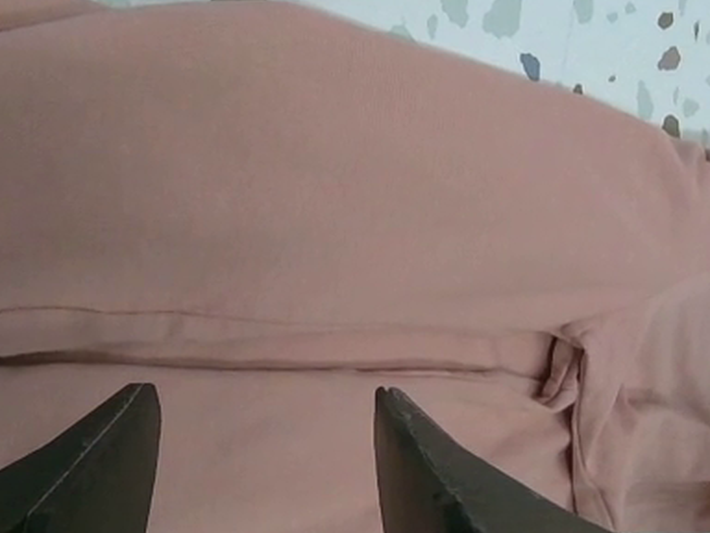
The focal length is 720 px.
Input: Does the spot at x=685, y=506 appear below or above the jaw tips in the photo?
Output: below
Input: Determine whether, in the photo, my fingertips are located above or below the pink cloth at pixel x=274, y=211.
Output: below
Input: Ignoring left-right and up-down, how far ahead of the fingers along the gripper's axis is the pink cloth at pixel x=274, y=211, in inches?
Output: 3 inches
